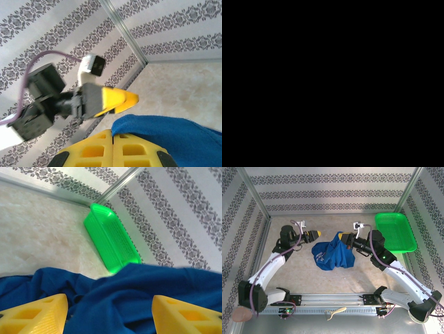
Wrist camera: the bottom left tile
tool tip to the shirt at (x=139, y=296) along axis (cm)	7.1
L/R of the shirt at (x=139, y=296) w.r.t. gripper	right
